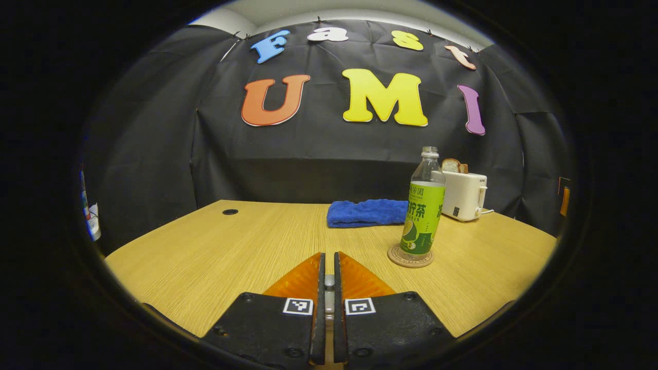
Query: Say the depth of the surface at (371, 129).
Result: 55.5 cm
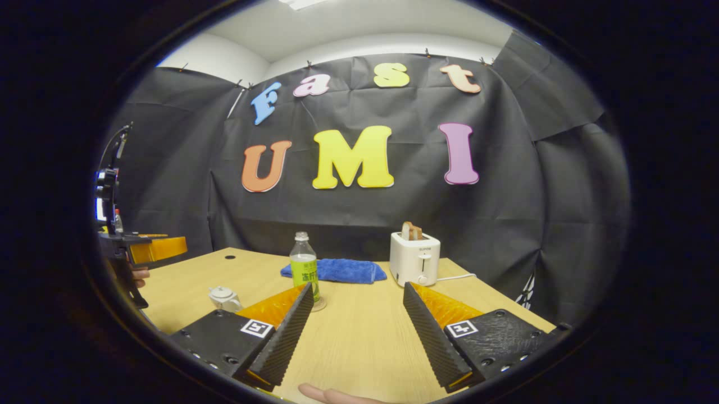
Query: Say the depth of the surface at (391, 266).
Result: 60.9 cm
